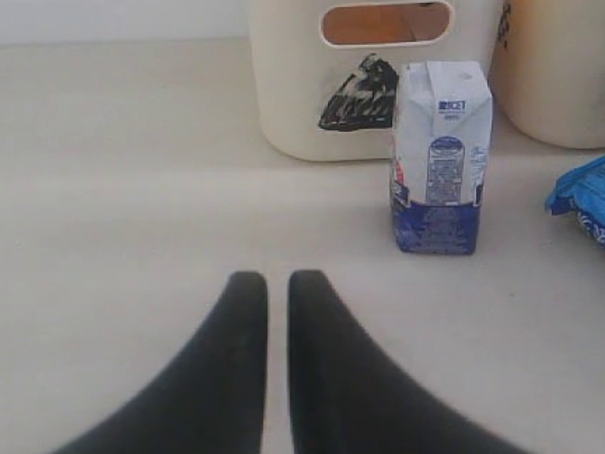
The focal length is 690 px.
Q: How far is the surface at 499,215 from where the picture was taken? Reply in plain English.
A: The depth of the surface at 499,215 is 43.7 cm.
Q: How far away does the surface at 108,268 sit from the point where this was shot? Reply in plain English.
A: Looking through the camera, the surface at 108,268 is about 40.6 cm away.
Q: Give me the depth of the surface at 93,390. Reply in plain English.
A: The estimated depth of the surface at 93,390 from the camera is 33.7 cm.
